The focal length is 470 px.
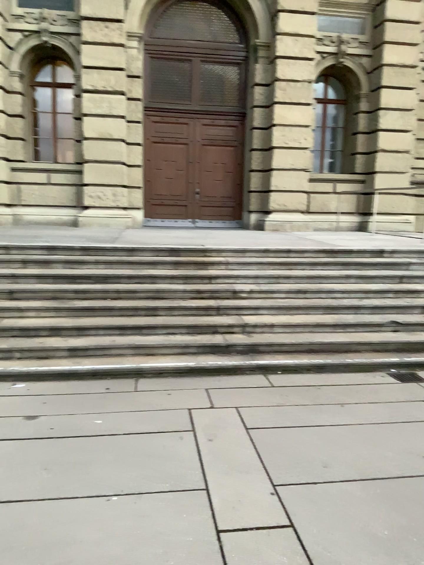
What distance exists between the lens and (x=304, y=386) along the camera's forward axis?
4383 mm

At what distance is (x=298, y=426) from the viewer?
11.7 ft

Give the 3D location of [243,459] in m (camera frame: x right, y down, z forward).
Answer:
(0.21, 1.19, 3.05)

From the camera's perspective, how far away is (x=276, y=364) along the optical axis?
4902 mm

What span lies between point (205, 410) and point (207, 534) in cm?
149

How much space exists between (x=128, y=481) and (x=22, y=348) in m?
2.52

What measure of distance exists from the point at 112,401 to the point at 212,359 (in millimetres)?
1292

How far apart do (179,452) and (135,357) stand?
1867mm

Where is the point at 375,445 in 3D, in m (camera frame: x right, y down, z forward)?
(1.15, 1.18, 3.27)

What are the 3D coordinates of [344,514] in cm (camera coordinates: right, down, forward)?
(71, 127, 251)

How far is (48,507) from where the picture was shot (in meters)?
2.51

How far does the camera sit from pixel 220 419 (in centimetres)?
364

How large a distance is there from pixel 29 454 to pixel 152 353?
2013 millimetres

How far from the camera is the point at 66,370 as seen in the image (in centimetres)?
461

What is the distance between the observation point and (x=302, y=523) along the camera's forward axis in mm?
2430

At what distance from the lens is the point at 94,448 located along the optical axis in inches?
124

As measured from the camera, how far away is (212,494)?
2.65 metres
